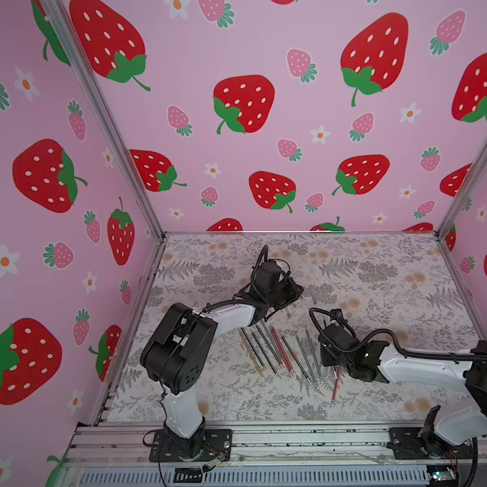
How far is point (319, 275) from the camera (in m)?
1.106
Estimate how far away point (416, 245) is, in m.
1.203
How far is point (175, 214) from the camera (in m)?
1.199
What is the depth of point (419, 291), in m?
1.058
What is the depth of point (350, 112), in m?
0.898
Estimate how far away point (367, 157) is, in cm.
100.0
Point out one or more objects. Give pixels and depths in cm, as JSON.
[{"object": "red striped pencil", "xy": [288, 363], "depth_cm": 88.9}, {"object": "dark blue striped pencil", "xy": [252, 332], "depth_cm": 96.2}, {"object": "blue pencil with clear cap", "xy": [277, 353], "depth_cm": 91.2}, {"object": "yellow pencil", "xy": [243, 337], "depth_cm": 94.7}, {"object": "aluminium base rail frame", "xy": [102, 453], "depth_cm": 75.2}]
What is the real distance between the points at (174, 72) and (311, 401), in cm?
99.3
